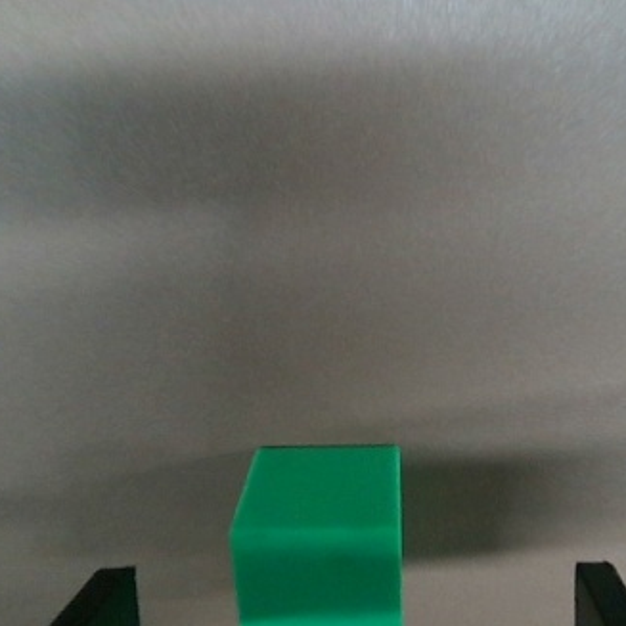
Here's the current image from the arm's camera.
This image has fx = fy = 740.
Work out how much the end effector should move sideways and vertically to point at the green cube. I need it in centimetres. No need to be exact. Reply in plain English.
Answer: 1 centimeter left and 2 centimeters up in the gripper frame.
